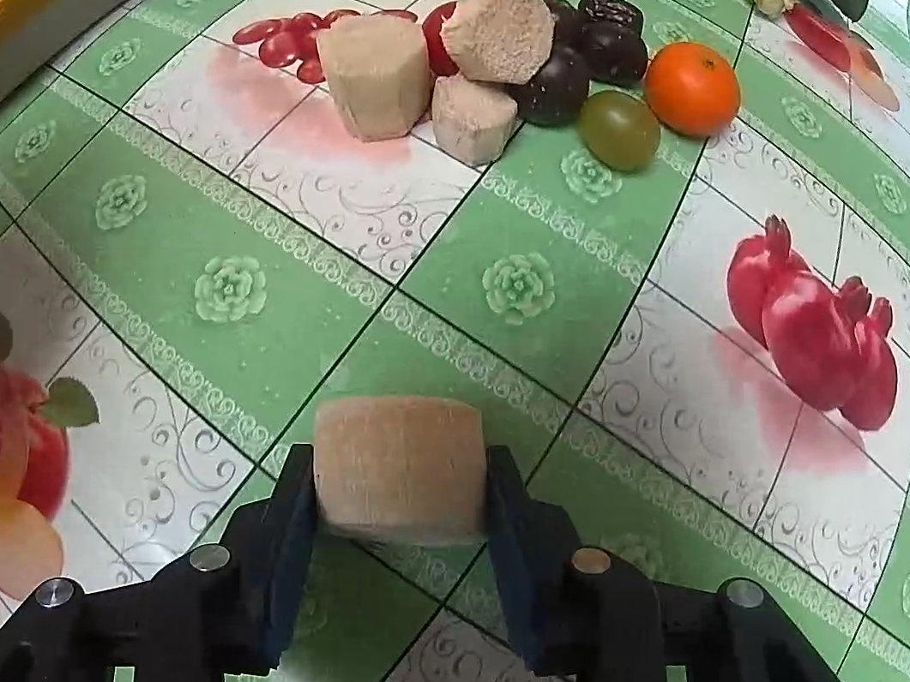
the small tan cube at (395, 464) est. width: 35 mm.
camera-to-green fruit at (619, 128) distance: 140 mm.
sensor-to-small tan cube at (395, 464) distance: 99 mm.
